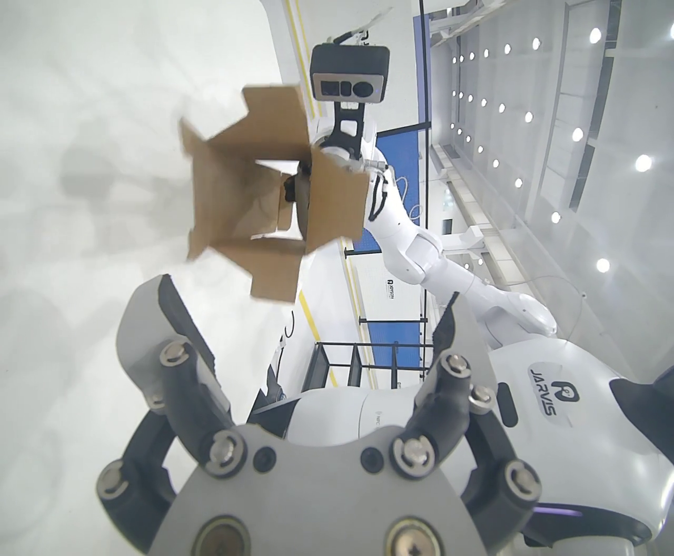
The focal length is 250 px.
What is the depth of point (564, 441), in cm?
29.1
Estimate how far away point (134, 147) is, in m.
0.237
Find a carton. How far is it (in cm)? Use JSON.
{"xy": [239, 196], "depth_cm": 21.4}
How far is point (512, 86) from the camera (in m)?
4.197
